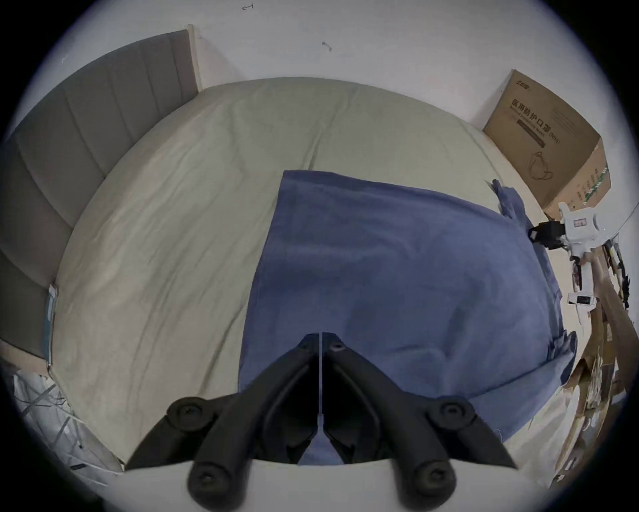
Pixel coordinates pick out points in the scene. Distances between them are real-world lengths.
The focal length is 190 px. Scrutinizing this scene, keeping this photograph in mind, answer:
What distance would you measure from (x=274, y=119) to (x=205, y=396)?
1.483ft

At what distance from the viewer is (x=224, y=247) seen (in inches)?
7.15

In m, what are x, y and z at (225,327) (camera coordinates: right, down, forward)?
(-0.084, 0.062, 0.147)

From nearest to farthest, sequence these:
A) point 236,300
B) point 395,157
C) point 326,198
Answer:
point 236,300 → point 326,198 → point 395,157

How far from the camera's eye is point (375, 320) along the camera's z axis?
16.2cm

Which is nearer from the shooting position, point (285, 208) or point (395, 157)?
point (285, 208)

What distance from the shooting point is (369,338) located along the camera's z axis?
154 mm

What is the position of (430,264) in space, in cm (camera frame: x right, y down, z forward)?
(12.7, 0.8, 19.4)

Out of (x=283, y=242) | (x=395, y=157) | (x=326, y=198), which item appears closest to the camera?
(x=283, y=242)

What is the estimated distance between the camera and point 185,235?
0.184m

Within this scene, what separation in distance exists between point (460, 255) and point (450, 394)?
17.1 cm

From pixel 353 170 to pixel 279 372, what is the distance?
25.9cm

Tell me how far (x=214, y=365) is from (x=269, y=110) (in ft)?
1.593

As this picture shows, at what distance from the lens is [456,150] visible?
0.361 m

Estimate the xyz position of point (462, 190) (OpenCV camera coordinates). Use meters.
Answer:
(0.265, -0.122, 0.272)

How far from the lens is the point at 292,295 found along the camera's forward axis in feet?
0.543

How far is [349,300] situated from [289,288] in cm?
5.6

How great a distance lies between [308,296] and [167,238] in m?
0.183

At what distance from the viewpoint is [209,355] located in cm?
13.4

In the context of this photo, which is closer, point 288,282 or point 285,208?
point 288,282

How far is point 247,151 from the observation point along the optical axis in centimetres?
25.8

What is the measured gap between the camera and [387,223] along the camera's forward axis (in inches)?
8.39

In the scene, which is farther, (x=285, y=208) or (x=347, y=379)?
(x=285, y=208)
